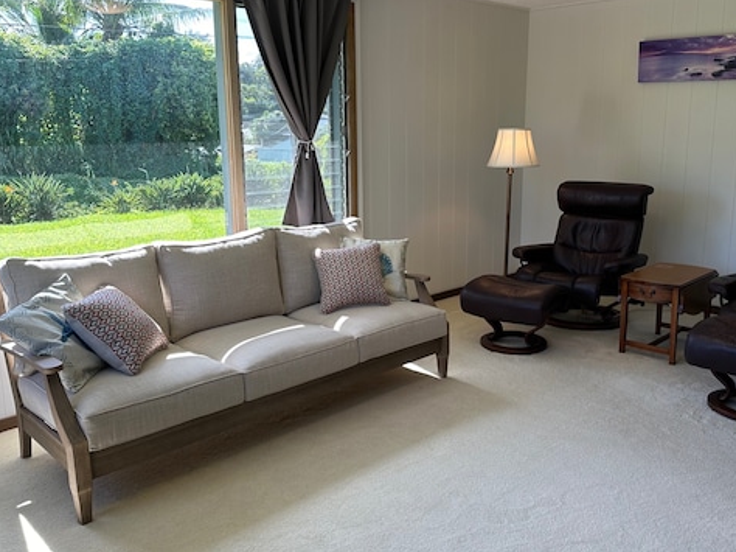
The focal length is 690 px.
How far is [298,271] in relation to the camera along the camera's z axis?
4020 millimetres

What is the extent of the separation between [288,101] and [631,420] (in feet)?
9.17

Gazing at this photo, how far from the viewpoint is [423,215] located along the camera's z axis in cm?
559

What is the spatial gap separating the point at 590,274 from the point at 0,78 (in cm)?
389

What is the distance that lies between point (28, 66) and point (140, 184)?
830 mm

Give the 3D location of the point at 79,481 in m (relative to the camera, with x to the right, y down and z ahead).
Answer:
(-1.08, 0.77, 2.68)

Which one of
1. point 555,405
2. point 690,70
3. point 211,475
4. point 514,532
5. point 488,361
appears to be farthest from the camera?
point 690,70

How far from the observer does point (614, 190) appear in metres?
5.10

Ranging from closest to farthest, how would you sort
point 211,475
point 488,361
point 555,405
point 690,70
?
point 211,475 < point 555,405 < point 488,361 < point 690,70

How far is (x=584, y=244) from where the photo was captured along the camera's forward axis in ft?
17.2

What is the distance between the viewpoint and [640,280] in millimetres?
4396

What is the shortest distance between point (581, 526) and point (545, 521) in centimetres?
13

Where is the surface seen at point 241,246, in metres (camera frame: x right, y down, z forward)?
(-0.69, -0.16, 3.82)

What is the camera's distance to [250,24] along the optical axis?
423cm

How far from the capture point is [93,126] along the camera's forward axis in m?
3.83

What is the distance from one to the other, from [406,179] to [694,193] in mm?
2315

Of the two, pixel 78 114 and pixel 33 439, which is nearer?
pixel 33 439

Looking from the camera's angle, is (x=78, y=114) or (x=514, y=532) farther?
(x=78, y=114)

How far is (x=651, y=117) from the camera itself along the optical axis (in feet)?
18.0

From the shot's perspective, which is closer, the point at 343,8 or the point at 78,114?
the point at 78,114

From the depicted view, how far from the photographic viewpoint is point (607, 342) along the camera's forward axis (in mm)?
4721

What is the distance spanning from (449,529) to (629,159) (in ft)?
13.5

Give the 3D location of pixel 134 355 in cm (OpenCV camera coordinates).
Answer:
(-99, 33, 298)
